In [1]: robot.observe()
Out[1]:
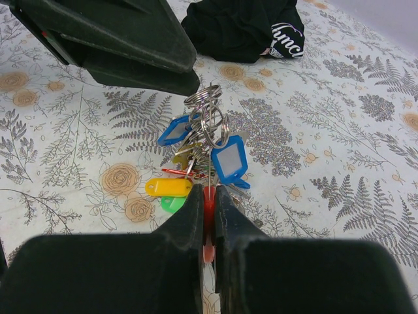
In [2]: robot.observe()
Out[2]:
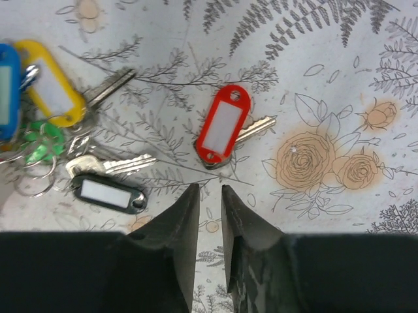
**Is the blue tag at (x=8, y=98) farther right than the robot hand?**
No.

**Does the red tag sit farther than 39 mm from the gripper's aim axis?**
No.

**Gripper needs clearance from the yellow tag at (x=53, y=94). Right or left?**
Right.

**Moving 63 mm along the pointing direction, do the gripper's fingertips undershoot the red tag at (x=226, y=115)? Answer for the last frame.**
No.

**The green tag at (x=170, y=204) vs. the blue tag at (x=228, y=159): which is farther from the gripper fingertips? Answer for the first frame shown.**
The green tag.

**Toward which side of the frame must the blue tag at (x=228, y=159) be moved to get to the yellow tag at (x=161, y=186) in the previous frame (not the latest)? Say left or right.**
Left.

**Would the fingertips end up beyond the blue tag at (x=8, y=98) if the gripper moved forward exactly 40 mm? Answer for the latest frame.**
Yes.

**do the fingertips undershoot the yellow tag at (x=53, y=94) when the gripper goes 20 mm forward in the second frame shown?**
Yes.

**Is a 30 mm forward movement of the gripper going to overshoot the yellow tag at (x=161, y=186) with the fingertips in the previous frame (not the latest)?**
No.

